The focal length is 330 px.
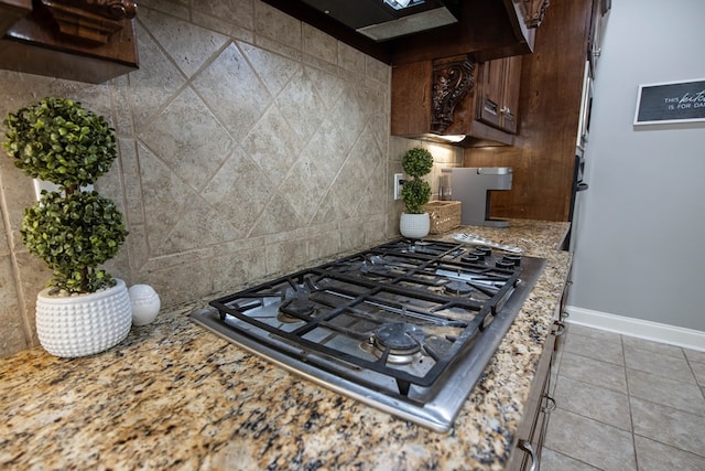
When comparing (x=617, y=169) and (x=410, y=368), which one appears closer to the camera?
(x=410, y=368)

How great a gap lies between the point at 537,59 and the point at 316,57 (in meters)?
1.64

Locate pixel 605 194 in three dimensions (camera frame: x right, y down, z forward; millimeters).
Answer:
(1821, -294, 2354)

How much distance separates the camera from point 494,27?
3.55 feet

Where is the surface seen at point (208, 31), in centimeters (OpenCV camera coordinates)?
(-33, -46, 74)

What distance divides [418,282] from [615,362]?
6.71 feet

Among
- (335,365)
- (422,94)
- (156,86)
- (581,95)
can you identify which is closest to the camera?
(335,365)

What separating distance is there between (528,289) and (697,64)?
235 cm

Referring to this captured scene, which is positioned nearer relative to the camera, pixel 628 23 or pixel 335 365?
pixel 335 365

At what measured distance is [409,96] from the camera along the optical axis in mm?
1340

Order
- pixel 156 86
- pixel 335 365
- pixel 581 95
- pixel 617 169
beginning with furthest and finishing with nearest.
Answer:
1. pixel 617 169
2. pixel 581 95
3. pixel 156 86
4. pixel 335 365

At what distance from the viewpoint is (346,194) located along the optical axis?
120 cm

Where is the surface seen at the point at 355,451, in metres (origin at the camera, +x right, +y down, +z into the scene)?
(0.00, 0.23, 0.35)

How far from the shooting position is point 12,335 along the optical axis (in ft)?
1.78

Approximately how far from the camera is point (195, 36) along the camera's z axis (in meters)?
0.72

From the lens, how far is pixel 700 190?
207 centimetres

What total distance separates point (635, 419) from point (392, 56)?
2.01 metres

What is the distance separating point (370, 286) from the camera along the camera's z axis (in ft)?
2.54

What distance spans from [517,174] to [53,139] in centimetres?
222

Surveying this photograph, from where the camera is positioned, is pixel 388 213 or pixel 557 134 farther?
pixel 557 134

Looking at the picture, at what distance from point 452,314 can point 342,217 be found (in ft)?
2.02

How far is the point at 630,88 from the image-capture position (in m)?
2.18

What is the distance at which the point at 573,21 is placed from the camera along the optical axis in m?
1.82
